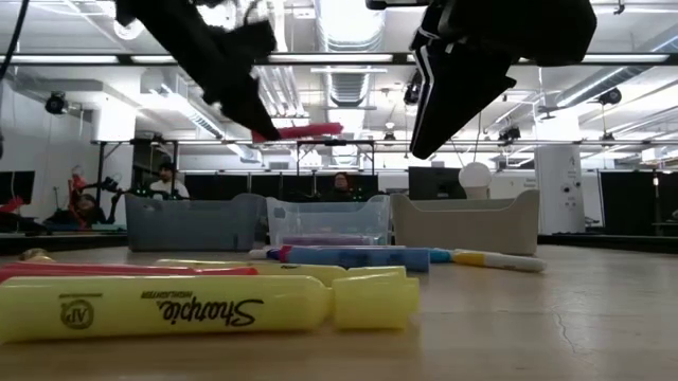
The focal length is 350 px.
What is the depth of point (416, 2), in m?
0.249
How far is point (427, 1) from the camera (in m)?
0.246
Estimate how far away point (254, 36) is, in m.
0.405
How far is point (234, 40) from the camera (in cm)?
39.7
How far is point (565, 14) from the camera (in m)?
0.146
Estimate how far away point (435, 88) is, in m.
0.223
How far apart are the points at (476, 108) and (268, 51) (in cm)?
31.9
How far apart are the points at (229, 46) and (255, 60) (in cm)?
7.4
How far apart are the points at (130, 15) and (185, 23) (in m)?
0.063
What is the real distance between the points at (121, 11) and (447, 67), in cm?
35.6
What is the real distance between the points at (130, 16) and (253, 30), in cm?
13.2
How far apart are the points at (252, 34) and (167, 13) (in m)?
0.089
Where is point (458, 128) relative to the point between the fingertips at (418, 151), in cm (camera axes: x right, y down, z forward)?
2.1, -1.3, -2.5
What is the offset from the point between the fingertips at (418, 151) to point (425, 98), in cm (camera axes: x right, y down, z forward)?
0.4, -3.9, -0.2
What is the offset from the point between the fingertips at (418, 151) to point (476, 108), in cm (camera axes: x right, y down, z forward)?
2.9, -2.4, -3.5
